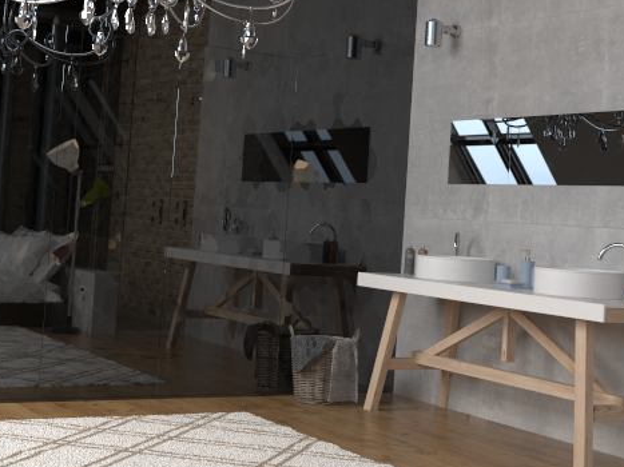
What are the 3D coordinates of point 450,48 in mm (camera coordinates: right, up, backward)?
(842, 1121, -7101)

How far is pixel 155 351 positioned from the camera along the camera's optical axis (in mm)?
6675

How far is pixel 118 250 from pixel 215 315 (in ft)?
2.31

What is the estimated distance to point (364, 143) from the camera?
23.9ft

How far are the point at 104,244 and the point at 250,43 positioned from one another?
185cm

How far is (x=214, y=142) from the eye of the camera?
679cm

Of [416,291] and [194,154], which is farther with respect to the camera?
[194,154]

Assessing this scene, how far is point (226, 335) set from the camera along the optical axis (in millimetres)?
6884

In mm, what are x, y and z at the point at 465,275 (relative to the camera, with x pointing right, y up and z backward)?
(823, -224, -6334)

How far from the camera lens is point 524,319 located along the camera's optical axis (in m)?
5.99

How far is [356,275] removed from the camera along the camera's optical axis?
23.9 ft

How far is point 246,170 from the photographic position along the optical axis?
6.90 metres

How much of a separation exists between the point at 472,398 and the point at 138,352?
1.89 m

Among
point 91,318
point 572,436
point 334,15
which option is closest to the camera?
point 572,436

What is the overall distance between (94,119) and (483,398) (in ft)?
8.69

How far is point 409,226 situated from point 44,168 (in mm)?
2312

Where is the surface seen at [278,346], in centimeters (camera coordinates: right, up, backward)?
(-19, -66, -706)

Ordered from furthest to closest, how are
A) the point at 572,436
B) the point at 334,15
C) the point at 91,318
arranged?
1. the point at 334,15
2. the point at 91,318
3. the point at 572,436

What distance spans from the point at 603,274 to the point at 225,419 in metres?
2.04

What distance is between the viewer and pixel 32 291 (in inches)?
249

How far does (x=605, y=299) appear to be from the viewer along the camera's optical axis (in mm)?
5480

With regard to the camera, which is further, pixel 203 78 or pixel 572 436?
pixel 203 78

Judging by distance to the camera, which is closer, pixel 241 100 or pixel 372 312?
pixel 241 100
